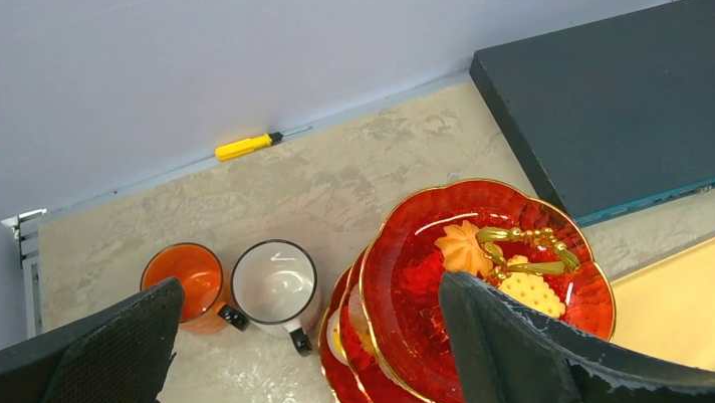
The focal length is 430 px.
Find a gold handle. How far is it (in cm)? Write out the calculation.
Location: (533, 237)
Opposite edges: (485, 252), (572, 252)
Size in pixels = 572 - 485 = 87 px
Physical size ≈ 5.6 cm
Distance from the camera = focal length * physical size / size in pixels = 430 * 5.6 / 87 = 27.7 cm
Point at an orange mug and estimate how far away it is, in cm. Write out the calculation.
Location: (185, 260)
Opposite edges: (158, 252), (233, 326)
Size in pixels = sqrt((233 - 158)^2 + (326 - 252)^2) = 105 px
Physical size ≈ 11.5 cm
Distance from the camera = focal length * physical size / size in pixels = 430 * 11.5 / 105 = 47.1 cm
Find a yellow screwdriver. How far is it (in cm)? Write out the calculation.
Location: (238, 149)
Opposite edges: (216, 155), (308, 126)
Size in pixels = sqrt((308 - 216)^2 + (155 - 126)^2) = 96 px
Physical size ≈ 14.0 cm
Distance from the camera = focal length * physical size / size in pixels = 430 * 14.0 / 96 = 62.7 cm
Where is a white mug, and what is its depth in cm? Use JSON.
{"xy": [276, 292], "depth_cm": 52.7}
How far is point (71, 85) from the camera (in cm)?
46.8
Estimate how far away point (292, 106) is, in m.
0.62
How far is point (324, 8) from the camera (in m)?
0.50
